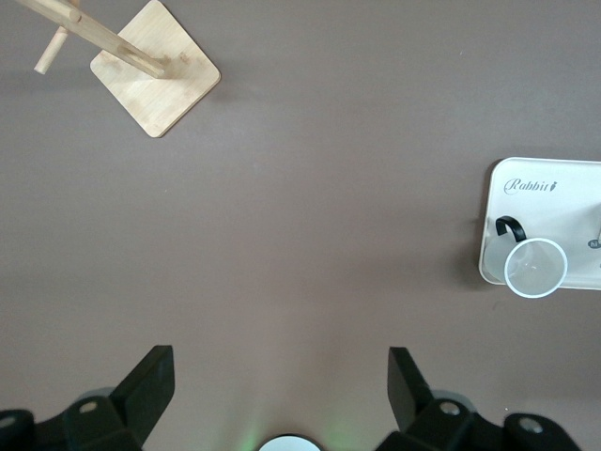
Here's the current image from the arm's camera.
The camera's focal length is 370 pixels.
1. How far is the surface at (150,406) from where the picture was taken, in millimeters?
129 mm.
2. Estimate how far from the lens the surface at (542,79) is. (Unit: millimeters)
592 mm.
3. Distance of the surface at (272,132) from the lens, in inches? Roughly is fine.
24 in.
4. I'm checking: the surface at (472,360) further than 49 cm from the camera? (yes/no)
Yes.
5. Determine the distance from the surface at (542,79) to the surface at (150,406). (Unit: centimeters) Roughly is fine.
71 cm.
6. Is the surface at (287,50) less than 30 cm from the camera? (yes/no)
No.
